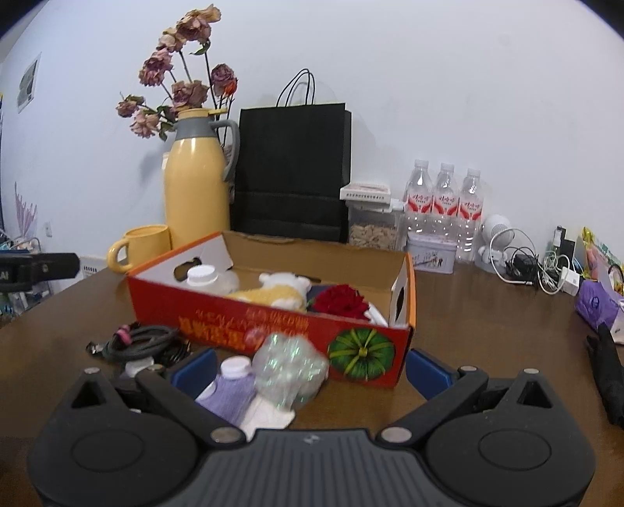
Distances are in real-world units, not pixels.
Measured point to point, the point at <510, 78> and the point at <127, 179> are 1223 mm apart.
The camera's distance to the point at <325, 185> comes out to 576 mm.
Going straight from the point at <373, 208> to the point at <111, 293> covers 509 mm.
